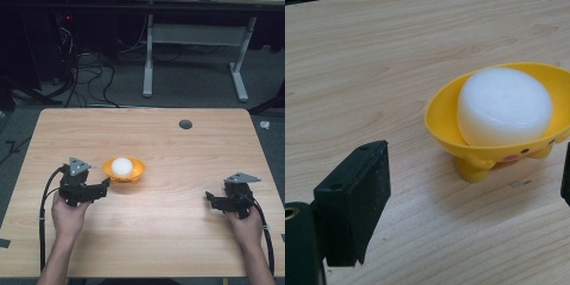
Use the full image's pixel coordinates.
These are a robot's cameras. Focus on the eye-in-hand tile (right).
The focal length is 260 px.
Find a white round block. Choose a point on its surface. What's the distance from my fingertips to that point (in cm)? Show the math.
Where the fingertips would meet: pixel (473, 160), depth ≈ 11.4 cm
White round block: pixel (503, 107), depth ≈ 16.8 cm
Forward = object depth - fingertip depth = 16.8 - 11.4 = 5.4 cm
Right of the fingertips ≈ 2.5 cm
Down from the fingertips ≈ -3.0 cm
Straight-line distance = sqrt(forward^2 + right^2 + down^2) = sqrt(5.4^2 + 2.5^2 + (-3.0)^2) = 6.7 cm
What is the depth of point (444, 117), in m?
0.194
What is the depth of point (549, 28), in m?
0.344
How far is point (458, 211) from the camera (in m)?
0.194
